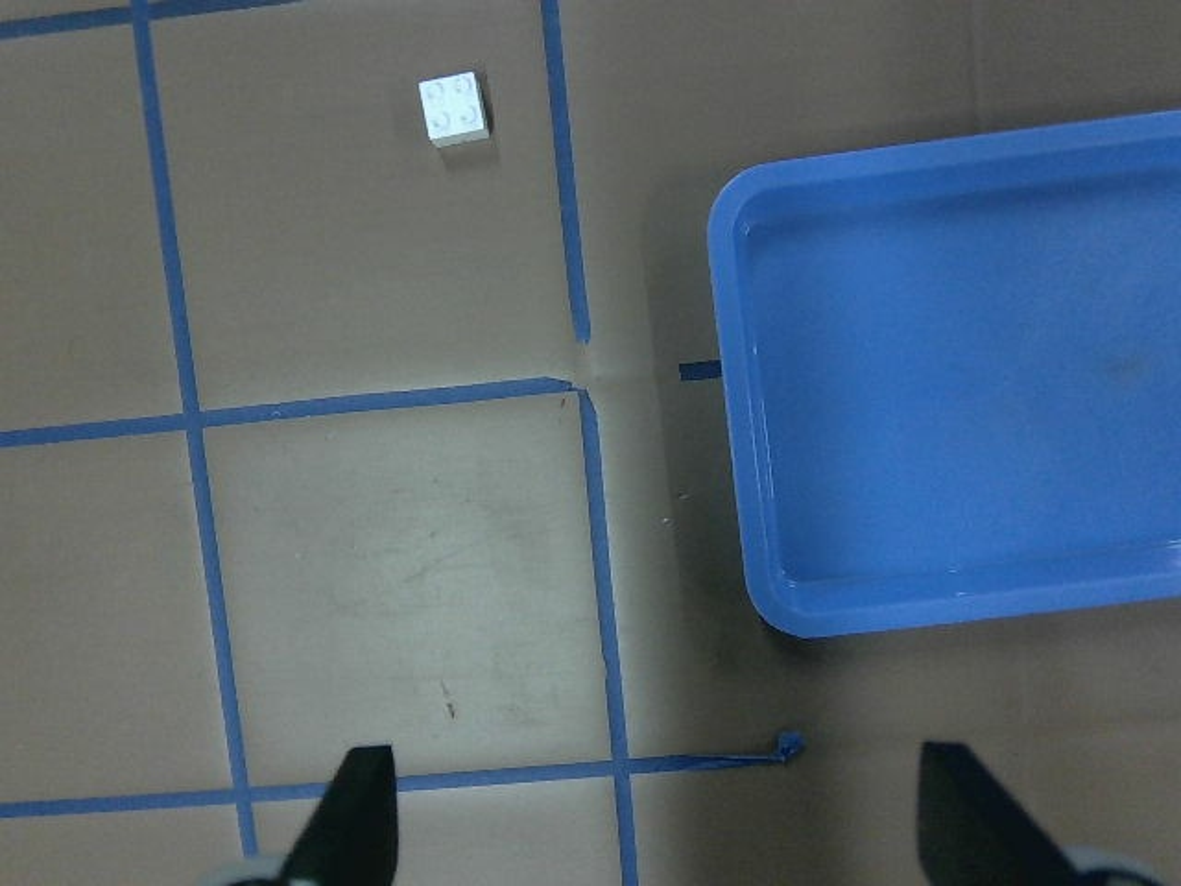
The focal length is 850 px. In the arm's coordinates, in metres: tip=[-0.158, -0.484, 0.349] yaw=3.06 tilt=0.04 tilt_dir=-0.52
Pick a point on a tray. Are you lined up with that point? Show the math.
Tray: at (949, 314)
Where the gripper would land: (640, 488)
Gap right in the picture ≈ 0.182 m
Gap up in the picture ≈ 0.102 m
Picture right, in the arm's axes = (cos(yaw), sin(yaw)) = (cos(3.06), sin(3.06)) = (-0.997, 0.082)
Picture up, in the arm's axes = (-sin(yaw), cos(yaw)) = (-0.082, -0.997)
Move = gap right × picture right + gap up × picture up = 0.182 × (-0.997, 0.082) + 0.102 × (-0.082, -0.997) = (-0.190, -0.087) m
Target = tip + move = (-0.158, -0.484) + (-0.190, -0.087) = (-0.348, -0.571) m
Length of the move = √((-0.190)² + (-0.087)²) = 0.209 m
Lined up (within 0.02 m)? 0.209 ≥ 0.02, so no
